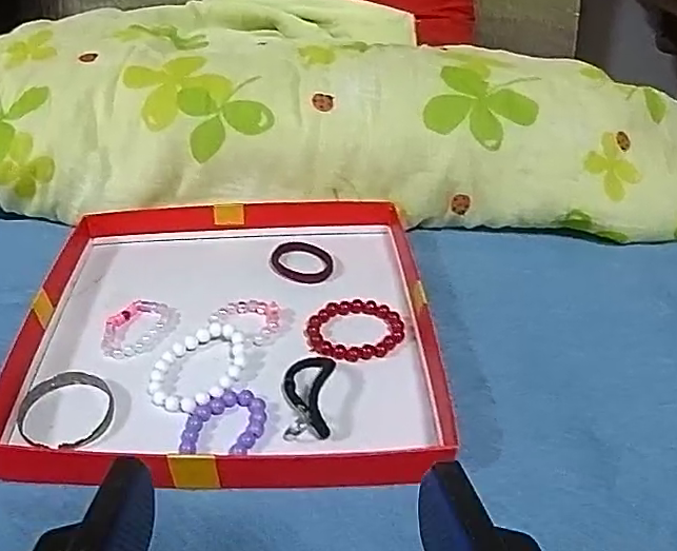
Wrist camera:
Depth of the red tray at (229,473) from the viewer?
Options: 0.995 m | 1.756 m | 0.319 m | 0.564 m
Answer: 0.319 m
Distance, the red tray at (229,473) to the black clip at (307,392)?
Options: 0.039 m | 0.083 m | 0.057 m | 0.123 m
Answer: 0.083 m
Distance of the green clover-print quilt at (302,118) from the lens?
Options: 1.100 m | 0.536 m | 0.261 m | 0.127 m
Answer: 0.536 m
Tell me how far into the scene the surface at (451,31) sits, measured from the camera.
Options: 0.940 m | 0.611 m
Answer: 0.940 m
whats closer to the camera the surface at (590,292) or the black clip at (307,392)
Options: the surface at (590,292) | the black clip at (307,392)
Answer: the black clip at (307,392)
